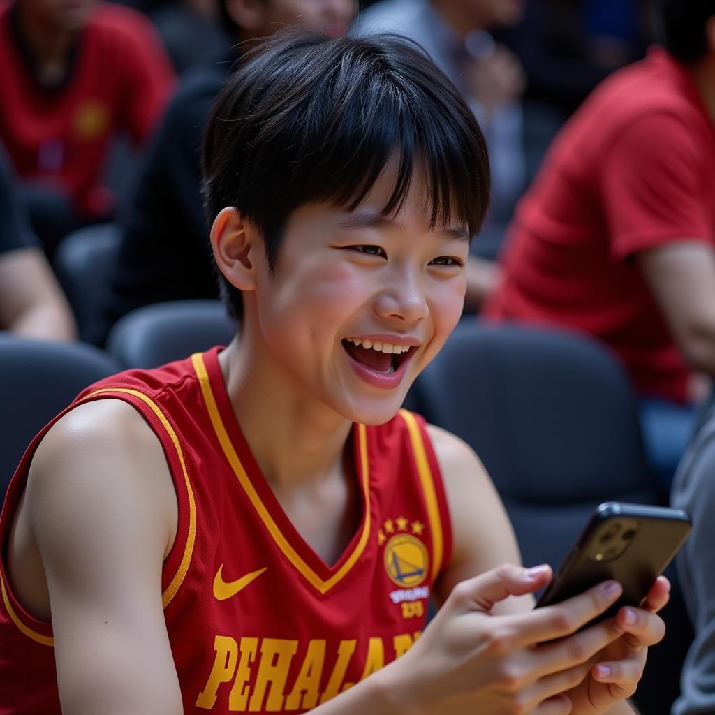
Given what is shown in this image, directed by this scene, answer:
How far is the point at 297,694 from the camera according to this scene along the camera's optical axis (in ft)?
7.39

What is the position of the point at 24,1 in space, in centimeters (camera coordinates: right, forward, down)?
(-104, 722, -112)

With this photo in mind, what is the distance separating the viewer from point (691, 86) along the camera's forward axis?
464 centimetres

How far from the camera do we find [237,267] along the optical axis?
2283 mm

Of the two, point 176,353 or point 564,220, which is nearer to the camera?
point 176,353

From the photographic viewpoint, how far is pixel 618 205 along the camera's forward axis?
14.6ft

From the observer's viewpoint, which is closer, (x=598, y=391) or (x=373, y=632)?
(x=373, y=632)

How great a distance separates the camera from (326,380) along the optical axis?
2193mm

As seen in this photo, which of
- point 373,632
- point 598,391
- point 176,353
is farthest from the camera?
point 598,391

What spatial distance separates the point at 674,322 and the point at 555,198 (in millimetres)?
707

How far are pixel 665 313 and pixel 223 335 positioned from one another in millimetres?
1073

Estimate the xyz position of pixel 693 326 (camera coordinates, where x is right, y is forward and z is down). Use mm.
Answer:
(622, 4254, -57)

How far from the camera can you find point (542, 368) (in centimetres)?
413

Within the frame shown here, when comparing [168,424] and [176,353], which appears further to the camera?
[176,353]

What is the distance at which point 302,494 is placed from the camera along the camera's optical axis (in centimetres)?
243

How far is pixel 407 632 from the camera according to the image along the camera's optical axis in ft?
8.04

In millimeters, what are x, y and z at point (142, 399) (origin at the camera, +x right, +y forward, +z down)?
(-204, 2180, 39)

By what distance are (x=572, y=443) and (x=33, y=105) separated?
373 cm

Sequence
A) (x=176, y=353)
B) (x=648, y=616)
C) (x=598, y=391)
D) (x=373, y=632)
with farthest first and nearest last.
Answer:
(x=598, y=391)
(x=176, y=353)
(x=373, y=632)
(x=648, y=616)

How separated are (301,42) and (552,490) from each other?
1754 millimetres

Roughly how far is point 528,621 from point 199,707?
1.35 feet

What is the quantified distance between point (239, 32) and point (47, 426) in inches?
129

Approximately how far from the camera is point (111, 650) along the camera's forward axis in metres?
1.88
